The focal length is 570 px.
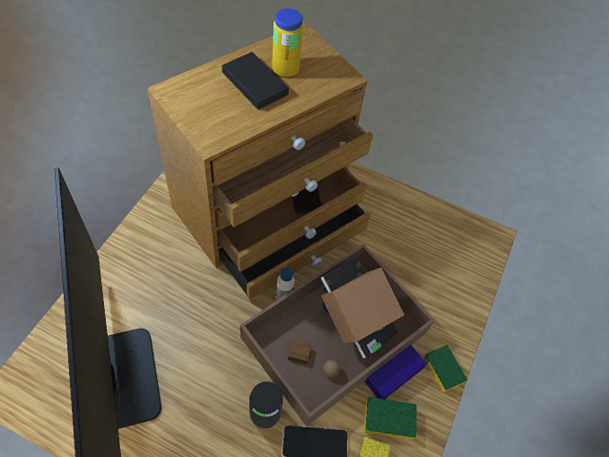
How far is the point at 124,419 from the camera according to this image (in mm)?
1245

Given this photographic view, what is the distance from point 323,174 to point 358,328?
1.161 feet

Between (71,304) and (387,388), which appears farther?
(387,388)

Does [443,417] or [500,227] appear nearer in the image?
[443,417]

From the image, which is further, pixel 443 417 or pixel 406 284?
pixel 406 284

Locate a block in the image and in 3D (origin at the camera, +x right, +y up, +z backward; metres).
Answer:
[395, 373], at (0.211, -0.333, -1.321)

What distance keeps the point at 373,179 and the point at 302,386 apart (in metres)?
0.652

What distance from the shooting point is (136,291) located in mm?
1423

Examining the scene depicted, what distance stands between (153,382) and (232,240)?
1.240ft

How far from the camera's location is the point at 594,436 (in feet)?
6.742

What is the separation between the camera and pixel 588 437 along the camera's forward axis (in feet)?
6.731

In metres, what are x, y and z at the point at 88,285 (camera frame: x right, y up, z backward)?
(-0.429, -0.112, -1.133)

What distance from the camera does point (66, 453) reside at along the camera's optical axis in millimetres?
1208

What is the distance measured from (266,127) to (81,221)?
0.438 meters

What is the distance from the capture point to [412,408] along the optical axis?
1.288m

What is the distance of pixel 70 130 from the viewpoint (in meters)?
2.635

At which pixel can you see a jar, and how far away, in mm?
(265, 404), 1174 mm

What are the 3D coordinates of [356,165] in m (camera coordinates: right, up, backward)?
(0.154, 0.186, -1.696)

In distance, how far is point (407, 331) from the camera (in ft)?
4.647
